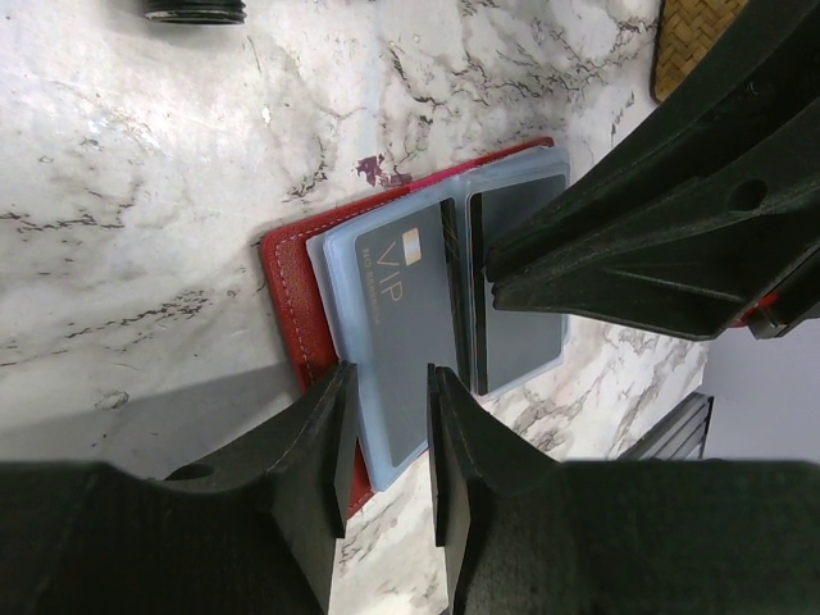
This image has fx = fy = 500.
Test item: indicate whether the red card holder at (x=286, y=262) is located left or right of the gripper.
Pretty sure it's left.
how far in front of the tool tip is the red card holder at (x=286, y=262), along the approach
1.8 centimetres more.
Estimate how far the grey VIP credit card at (x=405, y=272) sits to the left or right of the gripper tips.
Just about 0.4 centimetres to the right.
